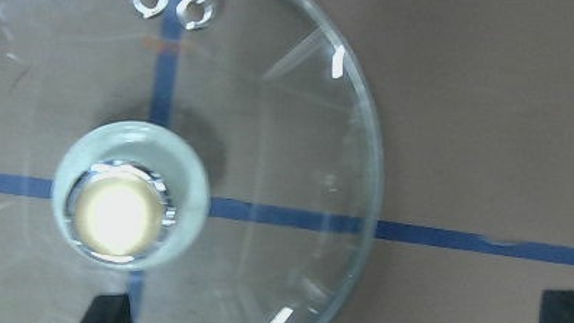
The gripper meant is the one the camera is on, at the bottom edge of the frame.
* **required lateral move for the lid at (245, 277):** Left.
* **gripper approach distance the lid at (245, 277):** 17 cm.
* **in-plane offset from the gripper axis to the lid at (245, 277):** 4 cm to the left, 6 cm down.
